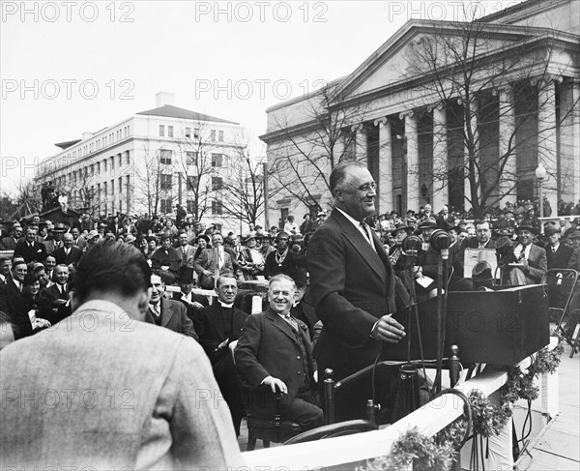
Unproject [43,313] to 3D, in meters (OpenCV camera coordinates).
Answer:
(-3.35, 1.07, 8.70)

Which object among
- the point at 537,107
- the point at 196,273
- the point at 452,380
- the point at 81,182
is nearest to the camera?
the point at 452,380

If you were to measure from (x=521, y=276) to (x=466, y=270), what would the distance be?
16.1 ft

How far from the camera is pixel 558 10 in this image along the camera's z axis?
33469 millimetres

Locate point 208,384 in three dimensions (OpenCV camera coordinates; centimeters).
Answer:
(-21, 39, 166)

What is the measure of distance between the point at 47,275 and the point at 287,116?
42.7 meters

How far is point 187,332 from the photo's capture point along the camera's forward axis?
6.75 m

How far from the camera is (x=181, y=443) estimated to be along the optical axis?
1609 mm

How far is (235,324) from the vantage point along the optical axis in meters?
7.32

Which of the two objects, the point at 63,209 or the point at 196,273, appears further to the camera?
the point at 63,209

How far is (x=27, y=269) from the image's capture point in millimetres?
11344

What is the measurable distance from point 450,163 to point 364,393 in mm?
26921

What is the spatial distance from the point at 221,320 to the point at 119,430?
583 centimetres

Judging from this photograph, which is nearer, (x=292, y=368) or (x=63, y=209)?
(x=292, y=368)

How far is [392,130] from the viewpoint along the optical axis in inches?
1692

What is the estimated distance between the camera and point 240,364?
5.57 m

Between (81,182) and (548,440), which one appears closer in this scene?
(548,440)

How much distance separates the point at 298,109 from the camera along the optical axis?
51.0m

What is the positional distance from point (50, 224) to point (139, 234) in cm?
313

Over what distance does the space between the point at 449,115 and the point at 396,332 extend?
108 feet

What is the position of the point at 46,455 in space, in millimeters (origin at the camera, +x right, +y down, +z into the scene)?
(-591, 534, 1553)

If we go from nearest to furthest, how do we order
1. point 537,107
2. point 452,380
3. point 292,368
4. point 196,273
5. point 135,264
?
point 135,264, point 452,380, point 292,368, point 196,273, point 537,107

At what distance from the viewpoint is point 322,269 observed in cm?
378
